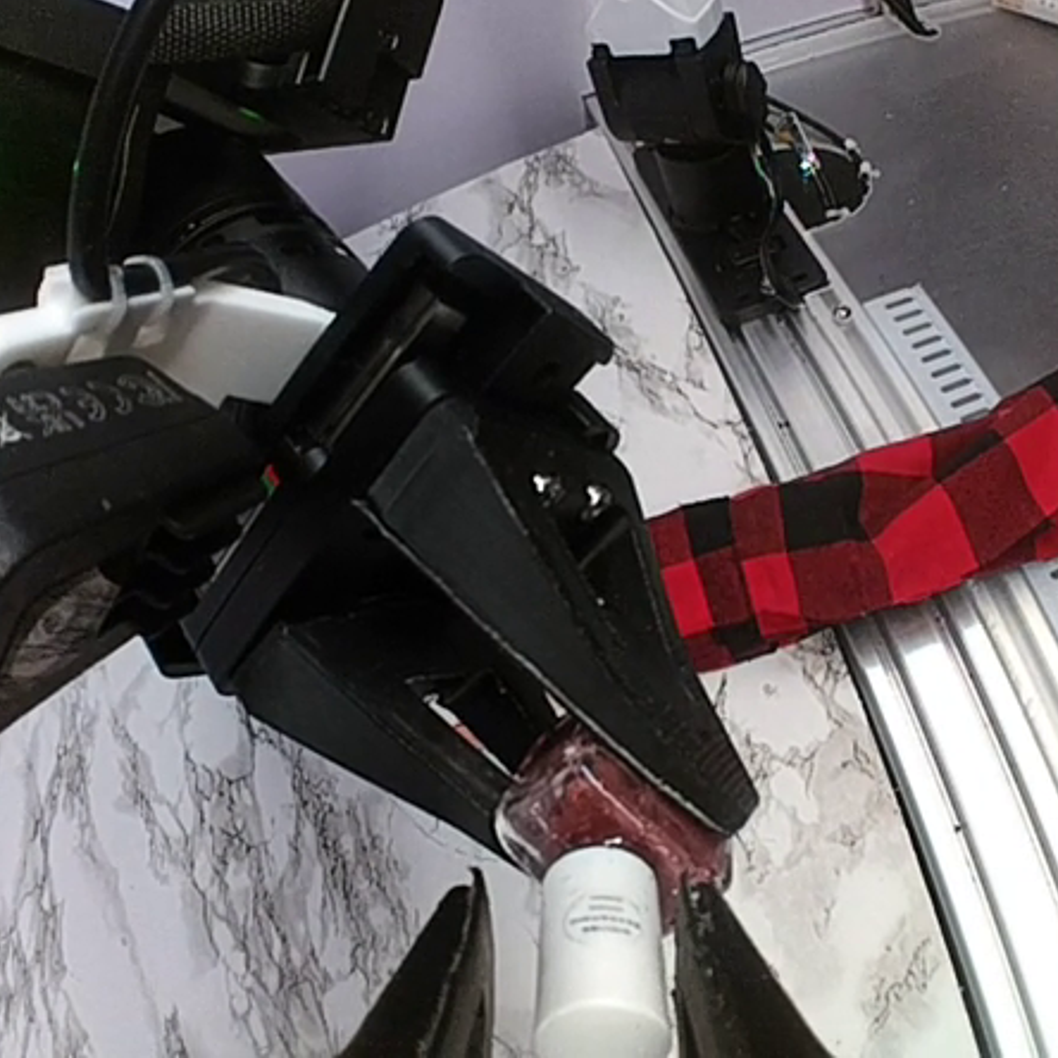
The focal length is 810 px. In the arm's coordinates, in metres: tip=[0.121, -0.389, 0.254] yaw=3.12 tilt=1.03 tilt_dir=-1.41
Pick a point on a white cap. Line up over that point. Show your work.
White cap: at (599, 932)
Going straight down, the gripper lands at: (582, 921)
Error right in the image ~ 0.005 m
Error up in the image ~ -0.002 m
Image right, in the arm's axes = (cos(yaw), sin(yaw)) = (cos(3.12), sin(3.12)) = (-1.000, 0.022)
Image up, in the arm's axes = (-sin(yaw), cos(yaw)) = (-0.022, -1.000)
Move = error right * image right + error up * image up = 0.005 * (-1.000, 0.022) + (-0.002) * (-0.022, -1.000) = (-0.005, 0.002) m
Target = tip + move = (0.121, -0.389) + (-0.005, 0.002) = (0.116, -0.387) m
Length of the move = sqrt((-0.005)**2 + 0.002**2) = 0.005 m
Lined up before the move (within 0.02 m)? 0.005 < 0.02, so yes
